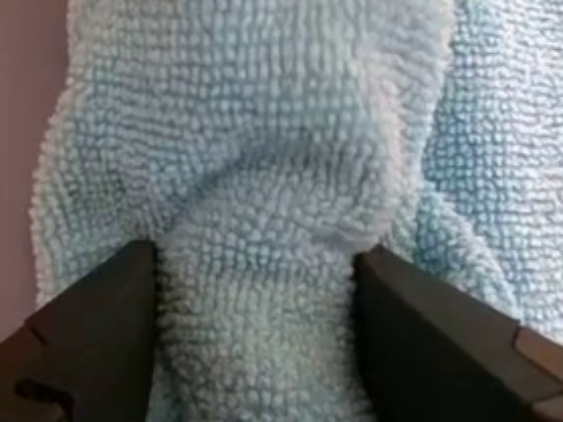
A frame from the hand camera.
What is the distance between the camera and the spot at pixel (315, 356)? Estimated at 93mm.
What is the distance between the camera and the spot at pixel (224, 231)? Estimated at 92mm.
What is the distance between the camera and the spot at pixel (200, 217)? Estimated at 94mm.
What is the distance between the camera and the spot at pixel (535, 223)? Estimated at 123mm.
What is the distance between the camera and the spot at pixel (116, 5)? Estimated at 90mm.
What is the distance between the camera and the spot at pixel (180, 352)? Estimated at 93mm.
